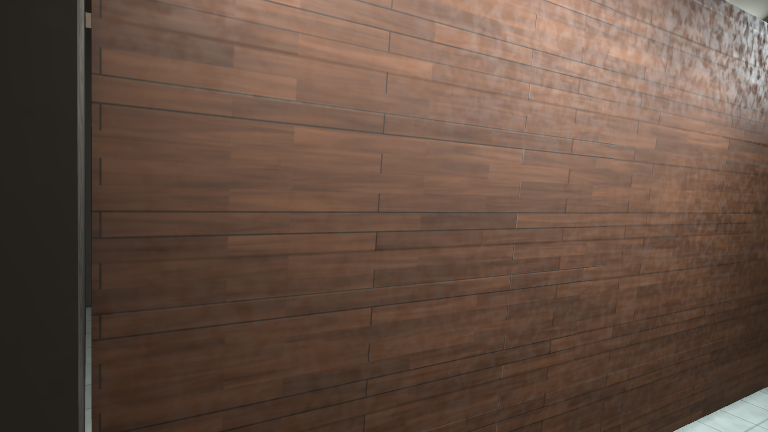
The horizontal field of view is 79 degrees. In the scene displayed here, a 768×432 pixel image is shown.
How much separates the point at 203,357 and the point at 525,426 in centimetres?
139.8

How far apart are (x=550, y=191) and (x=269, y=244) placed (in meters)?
1.147

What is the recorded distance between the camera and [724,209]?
268.0cm

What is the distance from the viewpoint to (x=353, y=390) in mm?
1486

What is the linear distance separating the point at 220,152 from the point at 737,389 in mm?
3606

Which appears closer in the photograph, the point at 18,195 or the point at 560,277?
the point at 18,195

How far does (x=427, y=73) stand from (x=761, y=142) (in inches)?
99.16

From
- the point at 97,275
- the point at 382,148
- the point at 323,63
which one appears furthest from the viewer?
the point at 382,148

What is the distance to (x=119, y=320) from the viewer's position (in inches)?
43.62

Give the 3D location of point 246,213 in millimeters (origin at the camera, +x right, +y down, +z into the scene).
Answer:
(-361, -7, 1235)

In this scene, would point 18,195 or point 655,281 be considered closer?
point 18,195

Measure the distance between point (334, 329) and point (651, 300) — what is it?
1787mm

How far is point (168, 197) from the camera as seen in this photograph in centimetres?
113.0

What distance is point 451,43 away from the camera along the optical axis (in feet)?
4.972

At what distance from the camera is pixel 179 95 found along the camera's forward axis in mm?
1114

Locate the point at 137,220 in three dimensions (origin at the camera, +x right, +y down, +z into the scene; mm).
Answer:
(-577, 11, 1101)

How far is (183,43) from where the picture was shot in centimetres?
110.5

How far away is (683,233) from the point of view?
97.14 inches

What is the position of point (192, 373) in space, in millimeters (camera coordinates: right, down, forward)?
(-494, 406, 1214)

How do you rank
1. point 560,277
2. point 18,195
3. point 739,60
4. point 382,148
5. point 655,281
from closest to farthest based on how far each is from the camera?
point 18,195 < point 382,148 < point 560,277 < point 655,281 < point 739,60

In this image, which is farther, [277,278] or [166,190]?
[277,278]

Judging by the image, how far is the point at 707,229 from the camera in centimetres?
260.3

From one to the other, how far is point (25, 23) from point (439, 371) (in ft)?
4.864
